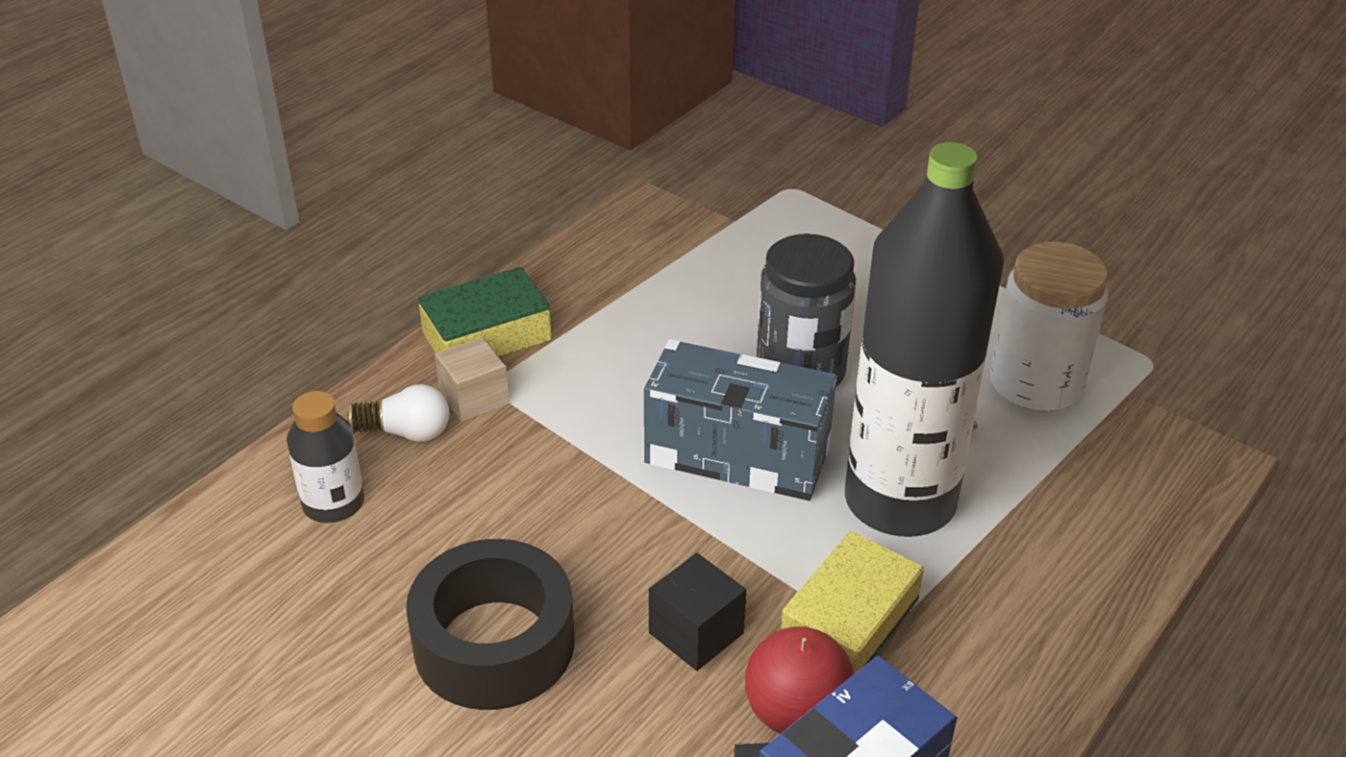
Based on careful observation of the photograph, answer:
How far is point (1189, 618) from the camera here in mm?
2054

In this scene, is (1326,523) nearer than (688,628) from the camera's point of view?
No

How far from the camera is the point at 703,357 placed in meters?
1.15

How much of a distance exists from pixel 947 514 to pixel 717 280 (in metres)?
0.35

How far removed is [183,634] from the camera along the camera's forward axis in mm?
1044

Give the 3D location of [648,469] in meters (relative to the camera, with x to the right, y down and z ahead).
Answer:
(-0.019, 0.072, 1.173)

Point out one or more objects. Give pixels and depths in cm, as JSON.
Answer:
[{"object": "sponge", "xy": [487, 313], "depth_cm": 125.6}, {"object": "cube", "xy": [472, 378], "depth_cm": 119.1}]

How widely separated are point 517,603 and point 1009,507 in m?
0.39

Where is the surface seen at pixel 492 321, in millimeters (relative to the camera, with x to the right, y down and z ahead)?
(-152, -48, 1249)

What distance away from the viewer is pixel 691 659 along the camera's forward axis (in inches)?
40.15

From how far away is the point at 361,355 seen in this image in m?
2.47

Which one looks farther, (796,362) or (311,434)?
(796,362)

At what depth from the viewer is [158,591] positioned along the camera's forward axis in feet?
3.52

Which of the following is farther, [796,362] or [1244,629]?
[1244,629]

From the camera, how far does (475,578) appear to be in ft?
3.43

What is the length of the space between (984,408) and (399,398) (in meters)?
0.48

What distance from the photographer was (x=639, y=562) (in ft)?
3.60

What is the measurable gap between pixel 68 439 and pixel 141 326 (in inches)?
11.20
